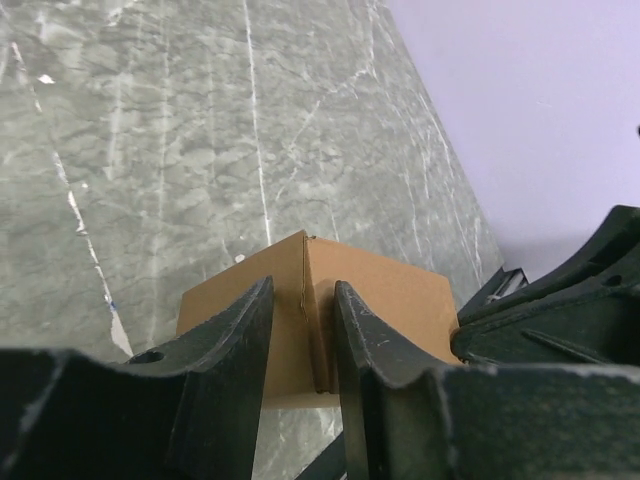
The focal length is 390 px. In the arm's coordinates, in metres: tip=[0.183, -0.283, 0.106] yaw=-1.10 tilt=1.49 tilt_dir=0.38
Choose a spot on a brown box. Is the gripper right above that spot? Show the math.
Brown box: pixel (410, 297)
Going straight down, the gripper lands at: (303, 289)
Offset right in the image ~ 0.061 m
Offset up in the image ~ 0.015 m (as if seen from straight overhead; perspective puts the point's pixel below the landing spot)
Image right, in the arm's axes = (cos(yaw), sin(yaw)) = (cos(-1.10), sin(-1.10)) = (0.454, -0.891)
Image up, in the arm's axes = (-sin(yaw), cos(yaw)) = (0.891, 0.454)
Move = offset right * image right + offset up * image up = 0.061 * (0.454, -0.891) + 0.015 * (0.891, 0.454) = (0.041, -0.048) m
Target = tip + move = (0.183, -0.283) + (0.041, -0.048) = (0.224, -0.331) m
Length of the move = sqrt(0.041**2 + (-0.048)**2) = 0.063 m
Lined up (within 0.02 m)? 0.063 >= 0.02, so no
